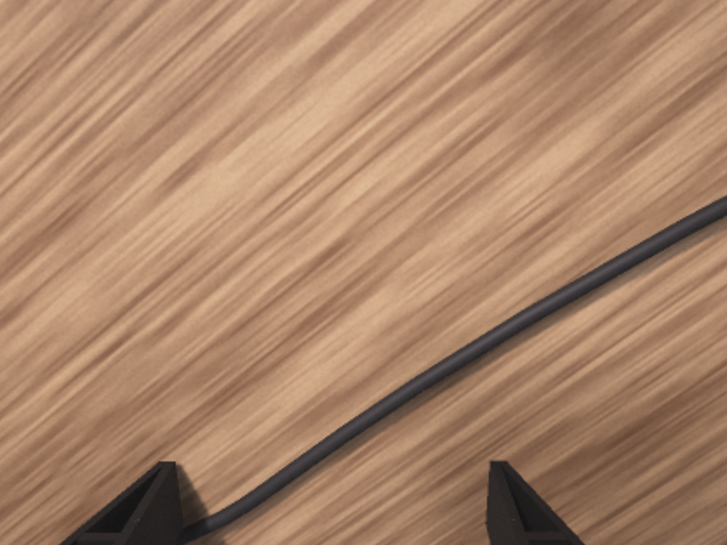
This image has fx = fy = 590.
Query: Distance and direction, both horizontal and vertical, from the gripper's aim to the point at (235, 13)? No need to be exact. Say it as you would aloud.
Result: one inch left / four inches up
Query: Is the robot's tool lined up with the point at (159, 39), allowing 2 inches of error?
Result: no
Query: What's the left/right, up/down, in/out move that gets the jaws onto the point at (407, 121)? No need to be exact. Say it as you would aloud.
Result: one inch right / three inches up / zero inches forward
